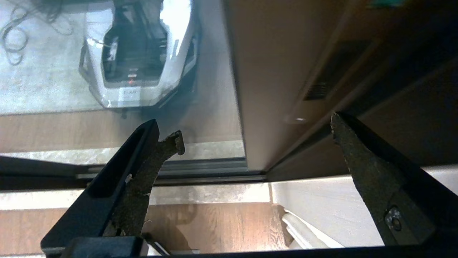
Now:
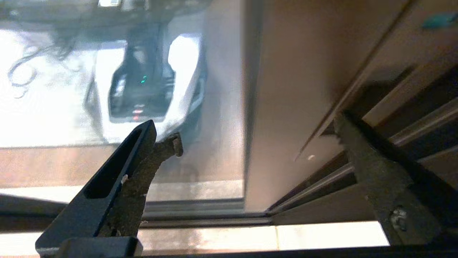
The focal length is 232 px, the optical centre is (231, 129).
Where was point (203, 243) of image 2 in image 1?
[201, 198]
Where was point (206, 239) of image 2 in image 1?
[205, 195]
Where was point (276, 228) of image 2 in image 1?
[269, 184]
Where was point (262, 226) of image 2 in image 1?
[257, 183]
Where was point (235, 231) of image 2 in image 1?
[232, 187]
